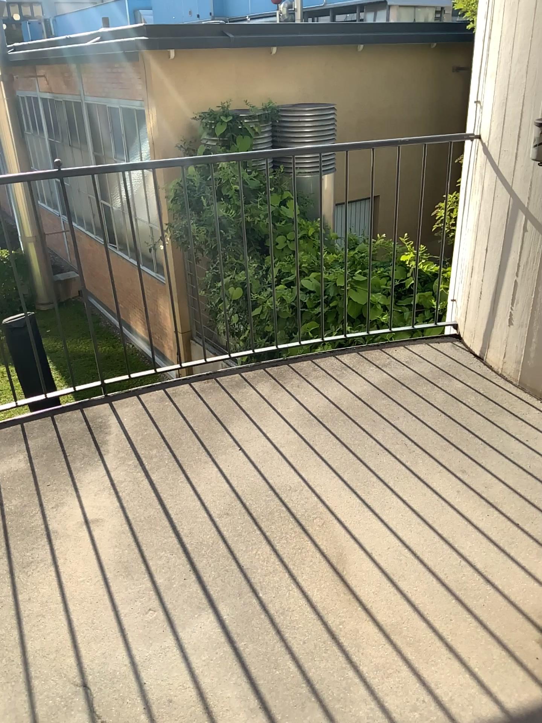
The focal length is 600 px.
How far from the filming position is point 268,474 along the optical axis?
228 cm

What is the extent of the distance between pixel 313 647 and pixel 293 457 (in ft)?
2.80

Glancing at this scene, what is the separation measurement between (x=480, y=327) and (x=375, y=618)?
5.83ft

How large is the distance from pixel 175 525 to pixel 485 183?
2.08 metres

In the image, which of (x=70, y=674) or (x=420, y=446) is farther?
(x=420, y=446)

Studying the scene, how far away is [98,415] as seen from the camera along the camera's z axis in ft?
8.79

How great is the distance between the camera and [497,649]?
1.58 m

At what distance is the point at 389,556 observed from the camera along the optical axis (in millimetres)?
1894

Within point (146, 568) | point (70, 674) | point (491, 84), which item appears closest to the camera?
point (70, 674)

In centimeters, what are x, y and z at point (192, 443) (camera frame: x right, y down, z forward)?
(-33, 35, 248)

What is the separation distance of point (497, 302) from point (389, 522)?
4.32 feet

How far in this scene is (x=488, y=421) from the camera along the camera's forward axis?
2.54 metres

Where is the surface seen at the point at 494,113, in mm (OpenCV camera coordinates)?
(984, -1092, 2670)

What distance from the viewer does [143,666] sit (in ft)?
5.12

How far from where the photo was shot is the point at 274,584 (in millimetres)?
1800

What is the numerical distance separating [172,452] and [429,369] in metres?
1.33

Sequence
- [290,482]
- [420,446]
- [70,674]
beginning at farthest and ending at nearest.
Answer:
[420,446] → [290,482] → [70,674]

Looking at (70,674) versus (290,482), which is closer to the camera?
(70,674)

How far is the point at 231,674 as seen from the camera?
1.53m

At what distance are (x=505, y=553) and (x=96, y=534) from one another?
4.33 ft

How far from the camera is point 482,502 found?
2.10 metres

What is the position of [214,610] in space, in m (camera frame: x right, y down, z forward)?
(-0.16, 0.71, 1.72)
